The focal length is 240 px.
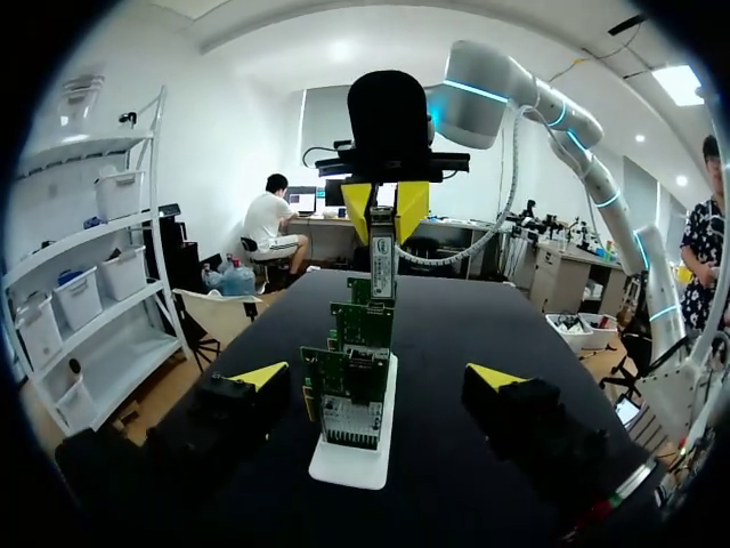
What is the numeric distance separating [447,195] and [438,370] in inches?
110.36

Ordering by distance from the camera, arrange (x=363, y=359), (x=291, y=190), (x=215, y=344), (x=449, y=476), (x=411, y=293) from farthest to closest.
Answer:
(x=291, y=190)
(x=215, y=344)
(x=411, y=293)
(x=449, y=476)
(x=363, y=359)

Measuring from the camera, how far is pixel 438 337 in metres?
0.45

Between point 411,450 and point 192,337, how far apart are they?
1.73 meters

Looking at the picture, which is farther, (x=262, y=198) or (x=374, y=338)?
(x=262, y=198)

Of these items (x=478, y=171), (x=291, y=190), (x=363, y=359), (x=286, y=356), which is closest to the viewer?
(x=363, y=359)

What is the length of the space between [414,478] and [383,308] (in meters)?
0.19

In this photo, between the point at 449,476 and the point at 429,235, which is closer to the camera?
the point at 449,476

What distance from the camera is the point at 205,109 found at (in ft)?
4.91

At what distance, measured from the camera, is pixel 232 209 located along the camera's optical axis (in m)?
2.30

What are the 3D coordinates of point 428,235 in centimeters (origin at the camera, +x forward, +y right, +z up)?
(275.5, 61.4, 51.2)

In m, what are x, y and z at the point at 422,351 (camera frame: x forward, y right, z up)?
(0.407, 0.082, -0.127)

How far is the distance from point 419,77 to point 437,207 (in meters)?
1.76

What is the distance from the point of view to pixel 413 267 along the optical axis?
90.57 inches

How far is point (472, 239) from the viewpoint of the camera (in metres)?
2.63

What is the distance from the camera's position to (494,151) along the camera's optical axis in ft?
8.22

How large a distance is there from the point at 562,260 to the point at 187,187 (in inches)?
131.49

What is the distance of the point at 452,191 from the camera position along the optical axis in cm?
274.7

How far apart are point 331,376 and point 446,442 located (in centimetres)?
17.7

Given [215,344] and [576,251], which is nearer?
[215,344]

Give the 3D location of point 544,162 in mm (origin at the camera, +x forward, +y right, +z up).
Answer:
(2338, 2247, 1554)

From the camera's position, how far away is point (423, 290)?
66.2 cm

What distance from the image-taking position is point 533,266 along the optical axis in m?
2.02
